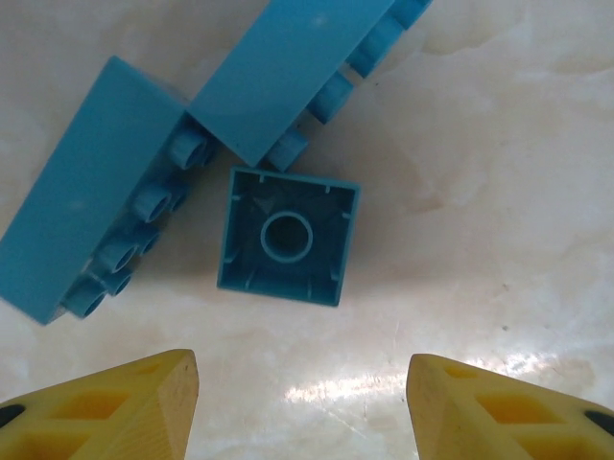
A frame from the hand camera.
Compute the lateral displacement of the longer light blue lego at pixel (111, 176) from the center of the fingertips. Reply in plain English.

For the longer light blue lego at pixel (111, 176): 43 mm left.

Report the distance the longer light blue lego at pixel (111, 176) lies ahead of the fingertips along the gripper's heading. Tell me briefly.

Approx. 11 mm.

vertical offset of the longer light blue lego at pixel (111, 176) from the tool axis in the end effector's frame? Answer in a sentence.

Moving 47 mm up aligns it.

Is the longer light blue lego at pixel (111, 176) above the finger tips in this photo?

Yes.

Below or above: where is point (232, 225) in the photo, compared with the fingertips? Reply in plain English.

Point (232, 225) appears above the fingertips in the photo.

